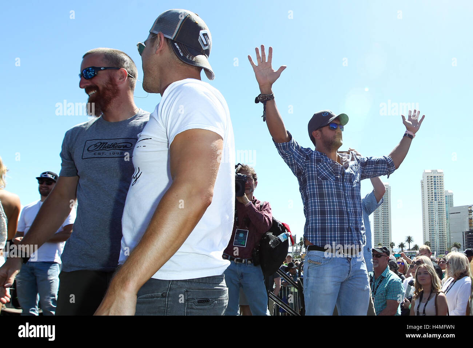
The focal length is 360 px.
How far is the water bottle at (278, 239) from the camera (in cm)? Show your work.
Opposite edges: (269, 244), (289, 233)
Real span ~ 31.4 cm
Span in pixels = sqrt((289 - 269)**2 + (244 - 233)**2) = 23 px
Distance = focal length * real span / span in pixels = 360 * 31.4 / 23 = 491.5 cm
